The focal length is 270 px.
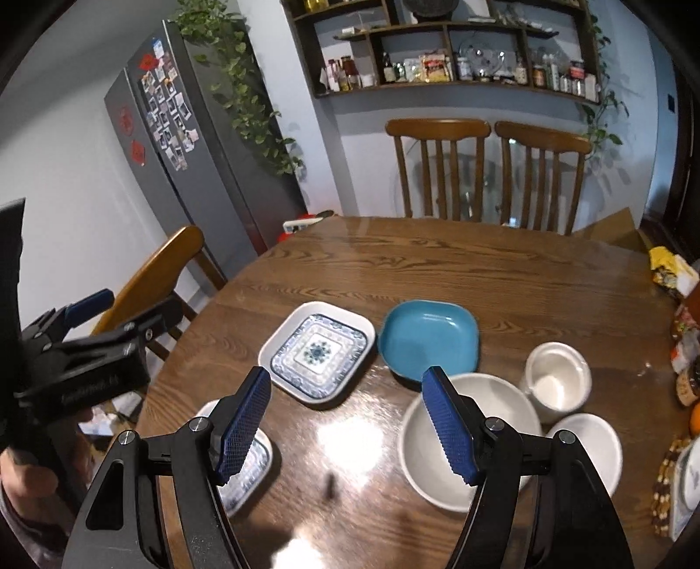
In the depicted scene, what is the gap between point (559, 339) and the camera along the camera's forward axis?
0.948 ft

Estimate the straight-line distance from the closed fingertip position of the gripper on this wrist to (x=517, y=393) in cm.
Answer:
19.6

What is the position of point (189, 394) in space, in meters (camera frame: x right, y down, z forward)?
(-0.258, 0.155, 0.368)

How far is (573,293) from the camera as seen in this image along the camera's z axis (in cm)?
33.0

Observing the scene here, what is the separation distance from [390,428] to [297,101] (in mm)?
1308

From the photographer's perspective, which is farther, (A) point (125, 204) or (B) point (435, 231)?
(A) point (125, 204)

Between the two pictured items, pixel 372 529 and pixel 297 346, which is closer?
pixel 372 529

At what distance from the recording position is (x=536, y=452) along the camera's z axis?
0.06m

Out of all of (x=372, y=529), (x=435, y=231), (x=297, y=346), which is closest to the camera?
(x=372, y=529)

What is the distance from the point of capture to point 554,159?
2.396 feet

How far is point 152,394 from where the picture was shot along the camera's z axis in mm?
381

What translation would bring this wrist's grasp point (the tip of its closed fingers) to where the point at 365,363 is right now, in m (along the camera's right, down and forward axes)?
(0.023, 0.048, 0.221)

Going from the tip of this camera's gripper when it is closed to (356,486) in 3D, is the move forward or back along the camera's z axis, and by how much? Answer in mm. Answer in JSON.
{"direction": "forward", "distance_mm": 110}

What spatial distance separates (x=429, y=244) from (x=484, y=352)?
251mm

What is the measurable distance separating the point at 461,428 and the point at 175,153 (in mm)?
1378

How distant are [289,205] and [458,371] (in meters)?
1.32

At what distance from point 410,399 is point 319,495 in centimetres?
15.6

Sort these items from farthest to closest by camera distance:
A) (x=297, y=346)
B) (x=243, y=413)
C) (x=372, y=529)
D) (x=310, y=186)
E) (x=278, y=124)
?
1. (x=310, y=186)
2. (x=278, y=124)
3. (x=297, y=346)
4. (x=372, y=529)
5. (x=243, y=413)

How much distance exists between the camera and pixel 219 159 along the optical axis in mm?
928

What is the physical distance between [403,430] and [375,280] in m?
0.28

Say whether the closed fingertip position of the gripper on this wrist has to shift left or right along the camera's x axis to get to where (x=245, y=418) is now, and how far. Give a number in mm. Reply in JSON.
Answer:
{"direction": "left", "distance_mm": 38}

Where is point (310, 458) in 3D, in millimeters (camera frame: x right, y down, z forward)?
(-43, 184, 271)

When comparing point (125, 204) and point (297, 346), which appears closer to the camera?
point (297, 346)

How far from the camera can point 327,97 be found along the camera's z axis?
104.6cm

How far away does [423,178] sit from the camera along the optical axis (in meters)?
1.03

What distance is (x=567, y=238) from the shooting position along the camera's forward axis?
16.30 inches

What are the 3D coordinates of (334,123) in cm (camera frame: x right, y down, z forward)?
(-6.7, -88.6, 115.4)
